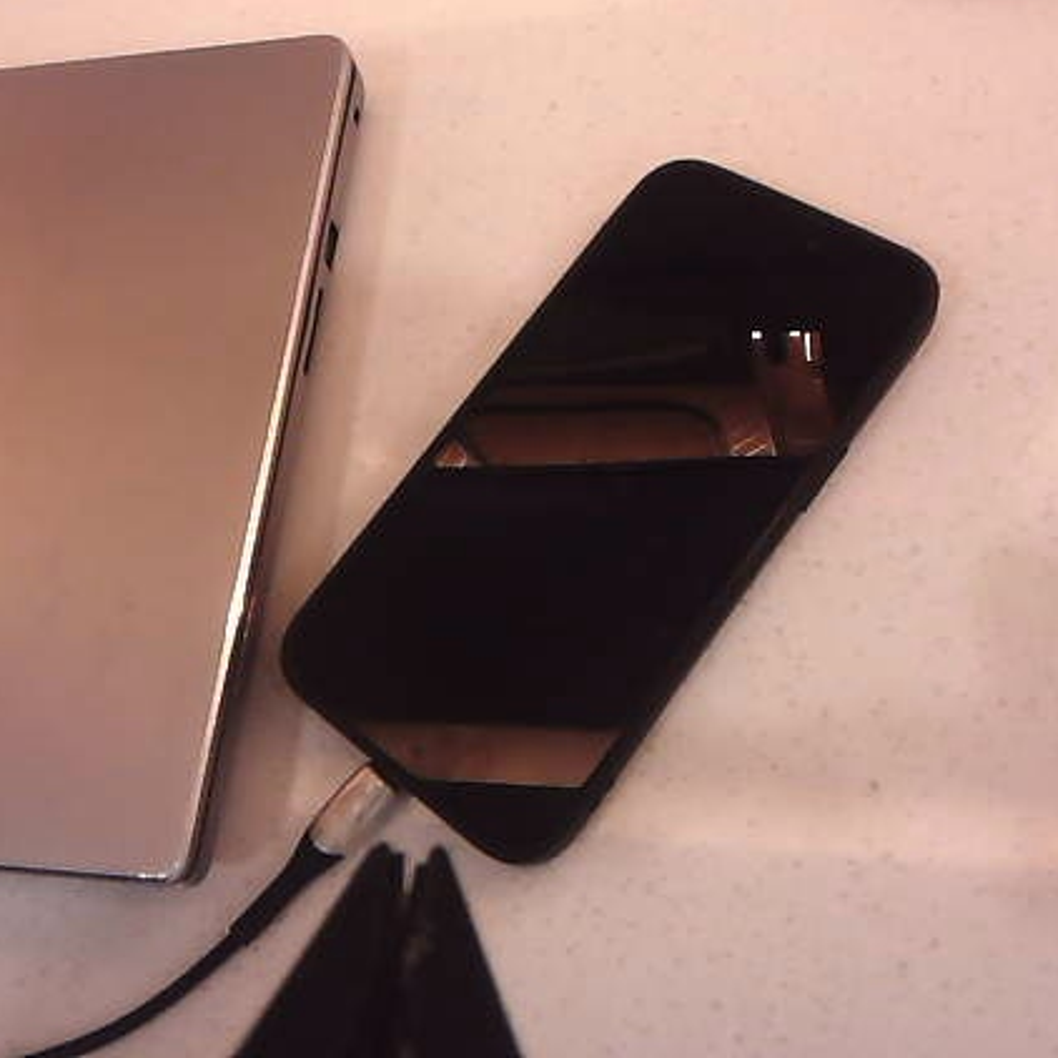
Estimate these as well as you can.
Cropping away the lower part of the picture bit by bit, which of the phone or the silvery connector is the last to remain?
The phone
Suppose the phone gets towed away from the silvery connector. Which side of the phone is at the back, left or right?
Left
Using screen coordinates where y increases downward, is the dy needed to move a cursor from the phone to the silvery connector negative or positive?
Positive
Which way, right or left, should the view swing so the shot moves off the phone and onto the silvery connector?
Left
